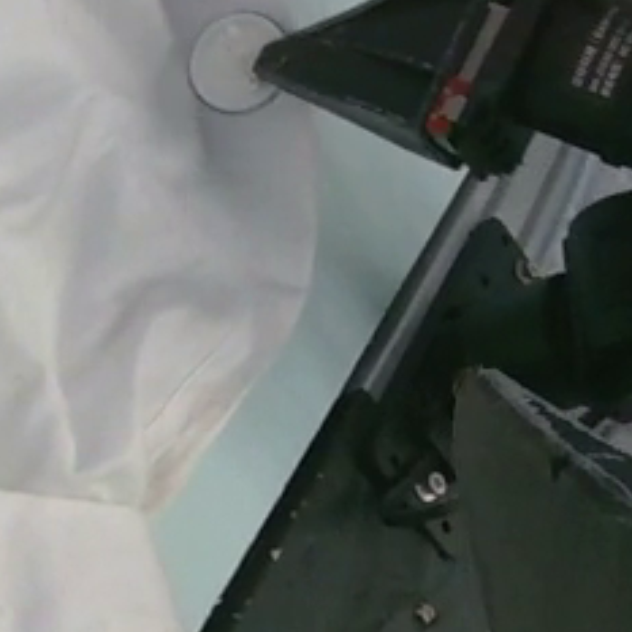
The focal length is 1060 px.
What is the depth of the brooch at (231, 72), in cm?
43.0
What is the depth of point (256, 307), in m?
0.424
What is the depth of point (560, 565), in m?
0.108
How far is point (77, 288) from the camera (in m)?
0.382
